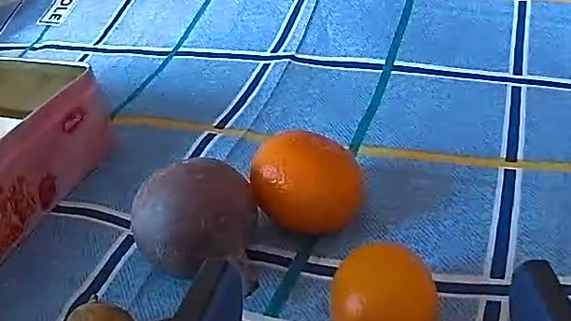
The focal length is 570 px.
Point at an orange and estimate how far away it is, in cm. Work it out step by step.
Pixel: (383, 298)
Opposite edges: (330, 300), (437, 300)
Span in the image = 437 − 330 = 107 px
Actual span ≈ 3.4 cm
Depth = focal length × actual span ÷ span in the image = 570 × 3.4 ÷ 107 = 18.1 cm
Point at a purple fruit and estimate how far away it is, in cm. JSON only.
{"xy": [191, 210], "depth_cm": 19.2}
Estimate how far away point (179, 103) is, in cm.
33.1
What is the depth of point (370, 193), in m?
0.26
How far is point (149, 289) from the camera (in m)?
0.21
